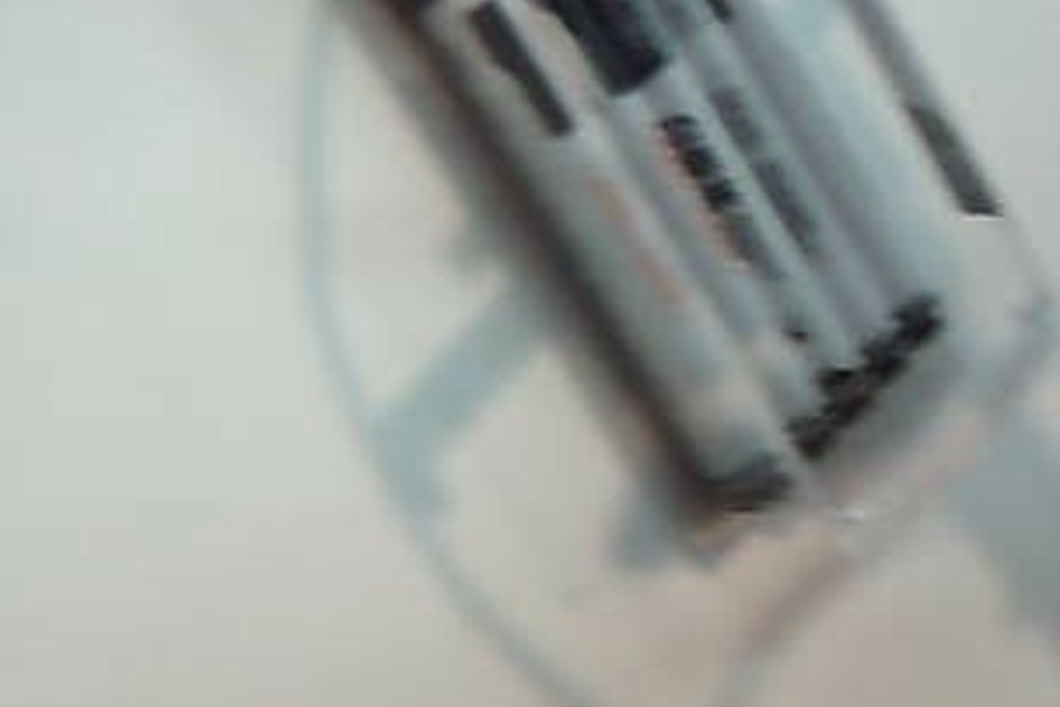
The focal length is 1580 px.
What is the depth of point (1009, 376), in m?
0.382
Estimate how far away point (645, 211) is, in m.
0.295
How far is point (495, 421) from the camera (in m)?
0.288
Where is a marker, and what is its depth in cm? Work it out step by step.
Position in the image: (634, 274)
Endpoints: (534, 190), (608, 144)
Size in the image = √((608 - 534)² + (190 - 144)²) = 87 px
Physical size ≈ 1.6 cm
Depth = focal length · physical size / size in the image = 1580 · 1.6 / 87 = 29.1 cm
